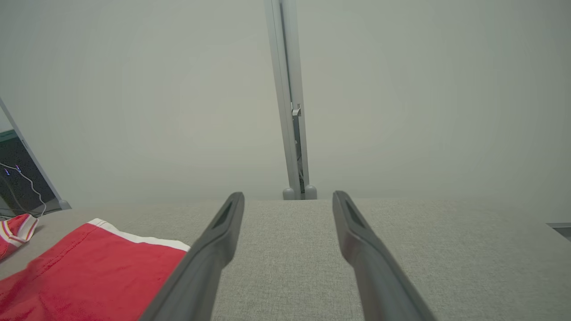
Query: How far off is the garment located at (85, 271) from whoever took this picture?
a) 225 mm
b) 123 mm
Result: a
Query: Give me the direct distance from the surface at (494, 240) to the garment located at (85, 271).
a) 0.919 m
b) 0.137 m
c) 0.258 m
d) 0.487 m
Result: d
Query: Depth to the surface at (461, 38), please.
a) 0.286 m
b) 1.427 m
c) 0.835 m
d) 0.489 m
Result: d
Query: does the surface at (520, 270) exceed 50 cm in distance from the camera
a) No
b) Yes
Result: a
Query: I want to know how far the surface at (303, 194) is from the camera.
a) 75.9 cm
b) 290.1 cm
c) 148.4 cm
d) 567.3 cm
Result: a
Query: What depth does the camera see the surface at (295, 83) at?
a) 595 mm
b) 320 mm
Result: a
